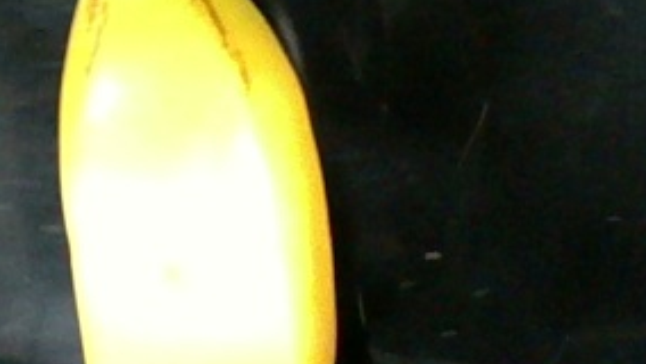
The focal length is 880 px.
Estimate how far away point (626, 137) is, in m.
0.148
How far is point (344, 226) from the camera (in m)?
0.150
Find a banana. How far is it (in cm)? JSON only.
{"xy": [194, 210], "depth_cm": 10.6}
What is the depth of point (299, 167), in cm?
11.1
